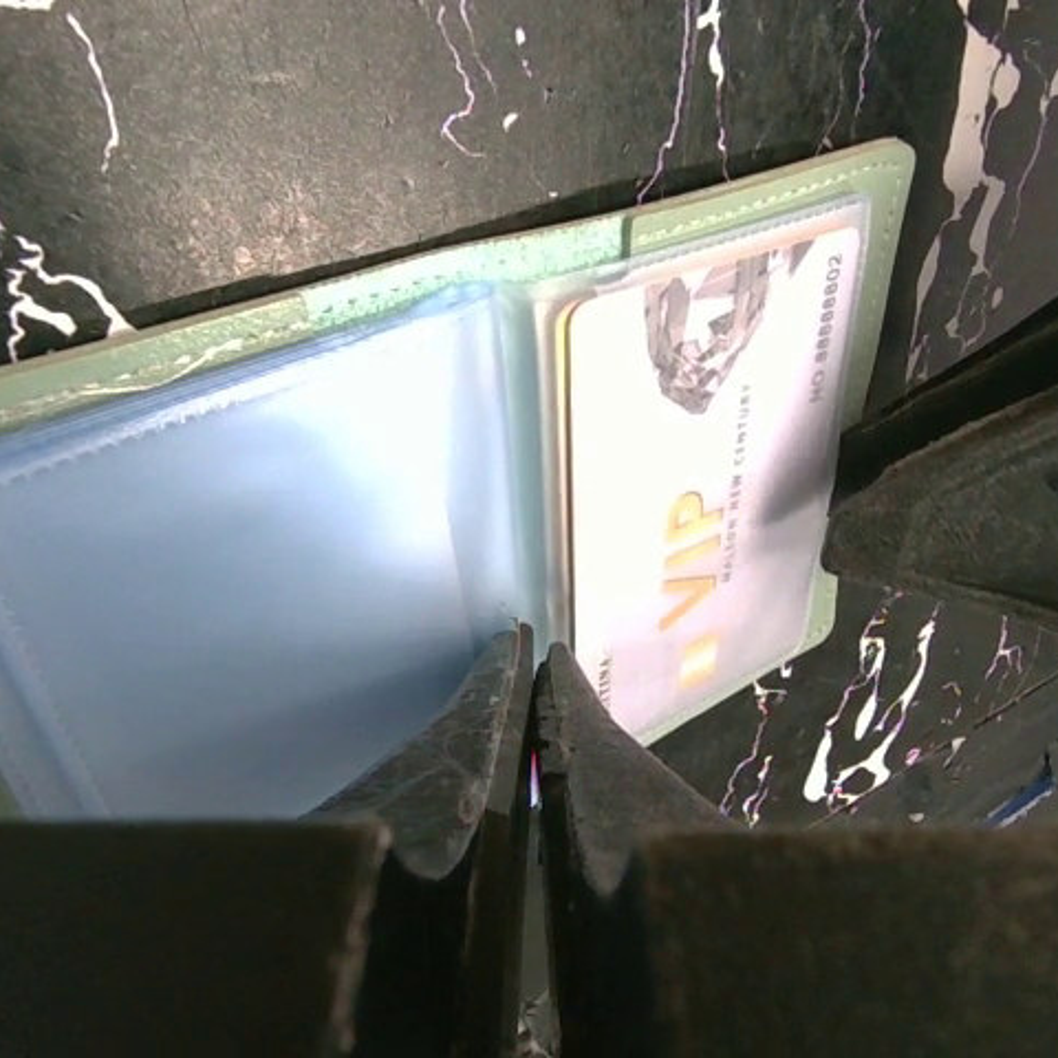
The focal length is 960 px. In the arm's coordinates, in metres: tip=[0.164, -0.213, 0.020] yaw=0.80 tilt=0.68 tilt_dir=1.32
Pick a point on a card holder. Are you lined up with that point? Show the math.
Card holder: at (104, 638)
Where the gripper would land, going straight down: (529, 651)
Error right in the image ~ -0.057 m
Error up in the image ~ 0.027 m
Image right, in the arm's axes = (cos(yaw), sin(yaw)) = (cos(0.80), sin(0.80)) = (0.697, 0.717)
Image up, in the arm's axes = (-sin(yaw), cos(yaw)) = (-0.717, 0.697)
Move = error right * image right + error up * image up = -0.057 * (0.697, 0.717) + 0.027 * (-0.717, 0.697) = (-0.059, -0.022) m
New position = tip + move = (0.164, -0.213) + (-0.059, -0.022) = (0.105, -0.235) m
Length of the move = sqrt((-0.059)**2 + (-0.022)**2) = 0.063 m
Lined up (within 0.02 m)? 0.063 >= 0.02, so no
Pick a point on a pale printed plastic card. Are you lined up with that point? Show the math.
Pale printed plastic card: at (708, 347)
Where the gripper would land, going straight down: (529, 651)
Error right in the image ~ 0.033 m
Error up in the image ~ 0.043 m
Image right, in the arm's axes = (cos(yaw), sin(yaw)) = (cos(0.80), sin(0.80)) = (0.697, 0.717)
Image up, in the arm's axes = (-sin(yaw), cos(yaw)) = (-0.717, 0.697)
Move = error right * image right + error up * image up = 0.033 * (0.697, 0.717) + 0.043 * (-0.717, 0.697) = (-0.008, 0.054) m
New position = tip + move = (0.164, -0.213) + (-0.008, 0.054) = (0.156, -0.159) m
Length of the move = sqrt((-0.008)**2 + 0.054**2) = 0.055 m
Lined up (within 0.02 m)? 0.055 >= 0.02, so no
